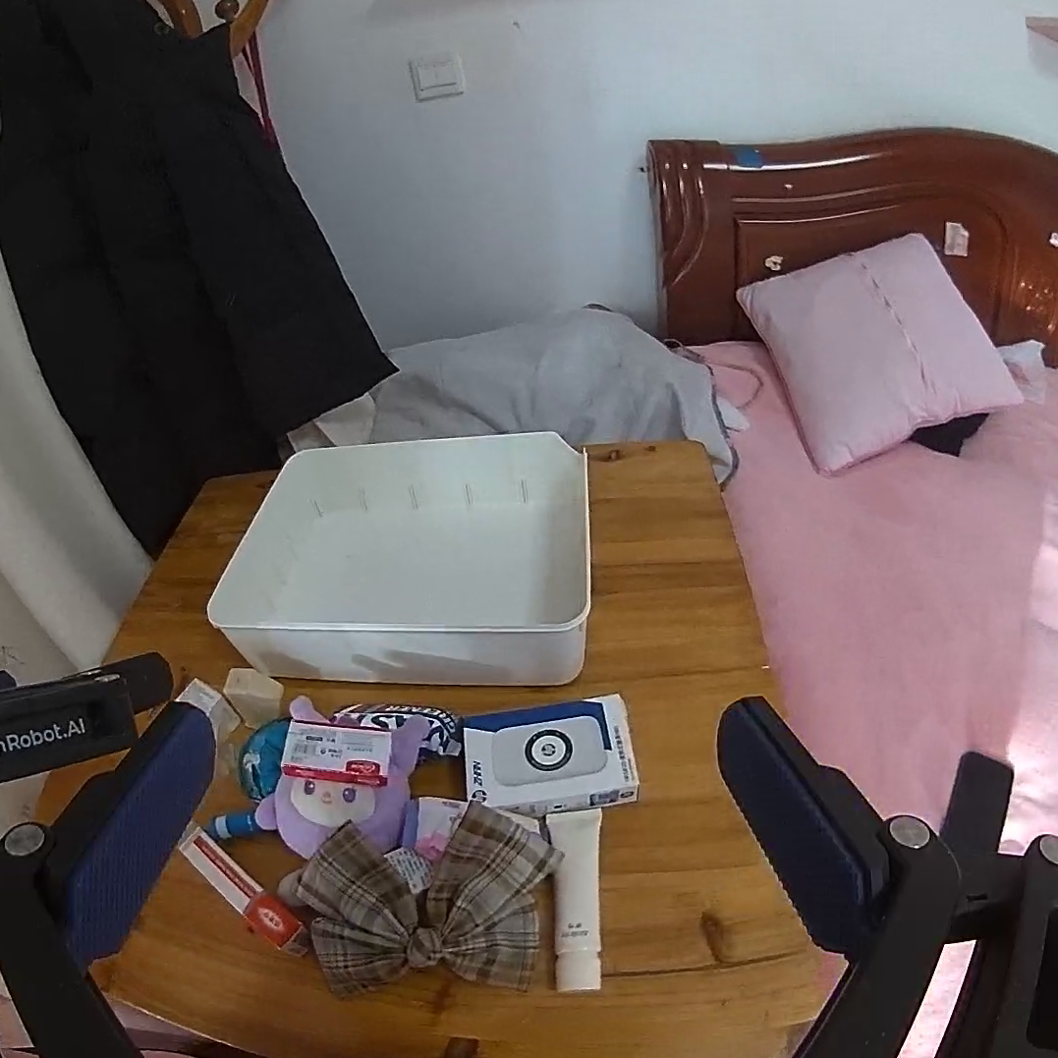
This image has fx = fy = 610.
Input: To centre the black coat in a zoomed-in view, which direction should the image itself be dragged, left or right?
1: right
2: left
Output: 1: right
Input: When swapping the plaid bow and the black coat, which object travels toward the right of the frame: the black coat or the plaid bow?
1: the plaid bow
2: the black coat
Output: 2: the black coat
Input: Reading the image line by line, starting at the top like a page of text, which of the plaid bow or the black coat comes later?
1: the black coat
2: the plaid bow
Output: 2: the plaid bow
